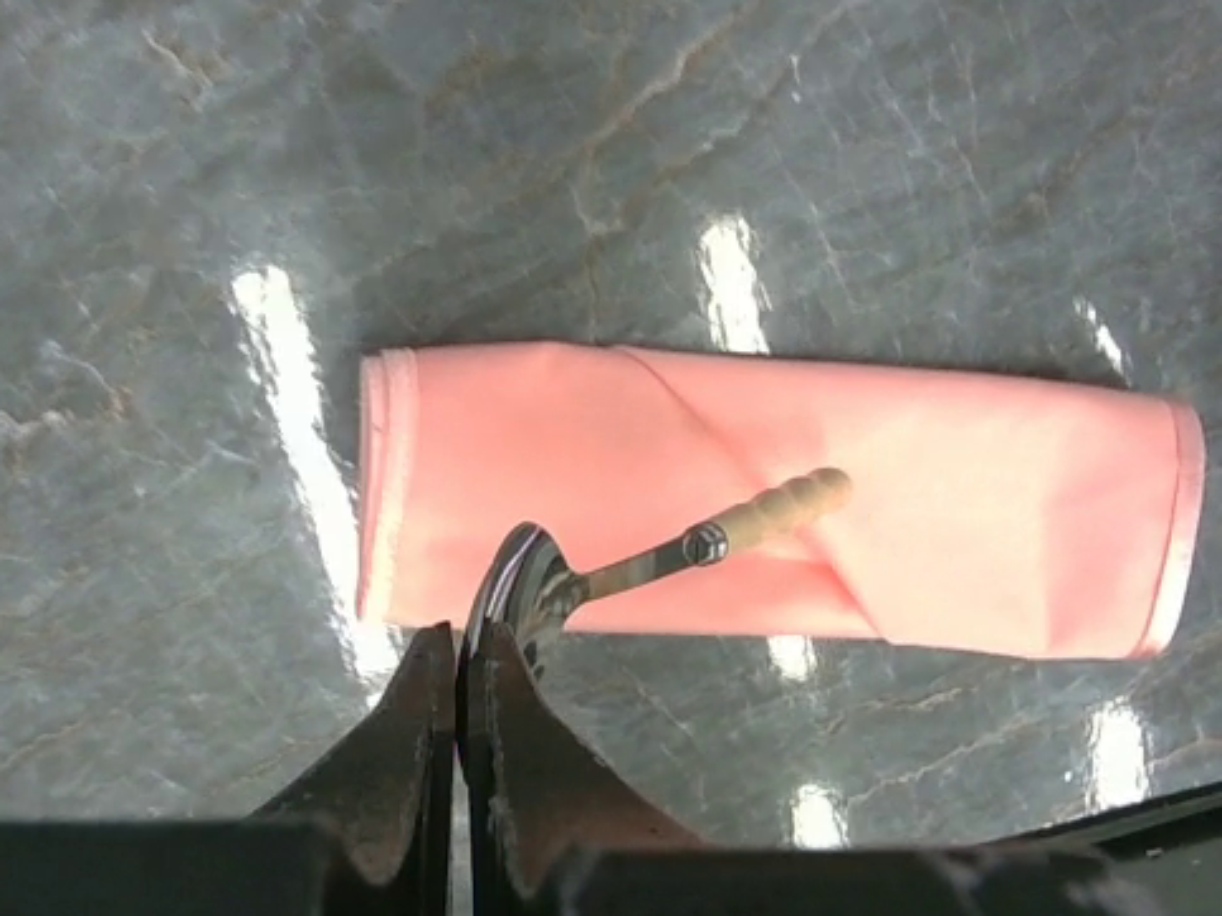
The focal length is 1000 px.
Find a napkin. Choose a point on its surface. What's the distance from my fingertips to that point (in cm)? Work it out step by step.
Where the fingertips would meet: pixel (466, 641), depth: about 14.9 cm
Napkin: pixel (919, 514), depth: about 29.1 cm
Forward = object depth - fingertip depth = 29.1 - 14.9 = 14.2 cm
Right of the fingertips: about 13.2 cm
Down from the fingertips: about -1.9 cm
Total distance = sqrt(forward^2 + right^2 + down^2) = sqrt(14.2^2 + 13.2^2 + (-1.9)^2) = 19.5 cm
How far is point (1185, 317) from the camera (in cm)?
30.4
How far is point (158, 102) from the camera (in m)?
0.260
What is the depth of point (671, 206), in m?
0.280
